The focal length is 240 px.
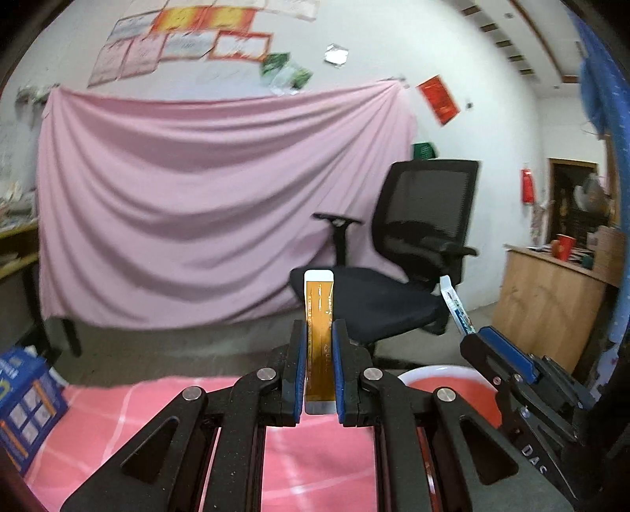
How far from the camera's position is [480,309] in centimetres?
183.0

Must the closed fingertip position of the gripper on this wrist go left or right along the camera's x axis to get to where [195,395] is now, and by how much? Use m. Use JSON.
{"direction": "left", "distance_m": 0.038}

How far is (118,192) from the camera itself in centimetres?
67.4

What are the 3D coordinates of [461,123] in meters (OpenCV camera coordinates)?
(1.052, -1.033, 1.296)

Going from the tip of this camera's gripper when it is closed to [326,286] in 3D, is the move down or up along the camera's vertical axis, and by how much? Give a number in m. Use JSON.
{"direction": "up", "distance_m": 0.025}

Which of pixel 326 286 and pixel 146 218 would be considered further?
pixel 146 218

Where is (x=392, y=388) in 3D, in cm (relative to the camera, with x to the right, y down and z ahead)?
(2.5, 4.0, 6.8)

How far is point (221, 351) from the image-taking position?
3.588ft

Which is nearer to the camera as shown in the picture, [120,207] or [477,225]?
[120,207]

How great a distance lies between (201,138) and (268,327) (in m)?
0.91

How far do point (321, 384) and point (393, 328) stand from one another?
1.567 feet

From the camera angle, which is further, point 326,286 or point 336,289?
point 336,289

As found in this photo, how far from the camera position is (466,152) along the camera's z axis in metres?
1.36

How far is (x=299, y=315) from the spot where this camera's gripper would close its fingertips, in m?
1.08

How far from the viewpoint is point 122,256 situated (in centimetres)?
72.9

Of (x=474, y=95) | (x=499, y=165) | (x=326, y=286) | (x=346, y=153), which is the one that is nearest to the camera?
(x=326, y=286)

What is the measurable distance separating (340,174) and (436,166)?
1.422ft

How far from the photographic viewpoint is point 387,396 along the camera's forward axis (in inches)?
2.54

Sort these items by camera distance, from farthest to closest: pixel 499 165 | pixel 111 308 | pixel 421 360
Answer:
pixel 499 165
pixel 421 360
pixel 111 308

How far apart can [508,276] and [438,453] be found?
83.5cm

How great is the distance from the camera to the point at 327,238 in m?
1.04

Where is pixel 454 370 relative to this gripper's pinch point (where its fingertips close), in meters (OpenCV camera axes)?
(0.267, 0.167, 0.251)

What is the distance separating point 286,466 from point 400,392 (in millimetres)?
215

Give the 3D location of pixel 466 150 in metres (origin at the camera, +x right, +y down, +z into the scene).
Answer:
(1.089, -0.836, 1.361)

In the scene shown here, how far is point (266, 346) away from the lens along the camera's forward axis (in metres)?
1.17

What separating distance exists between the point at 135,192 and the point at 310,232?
76.5 cm

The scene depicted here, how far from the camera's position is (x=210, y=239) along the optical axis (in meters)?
0.89
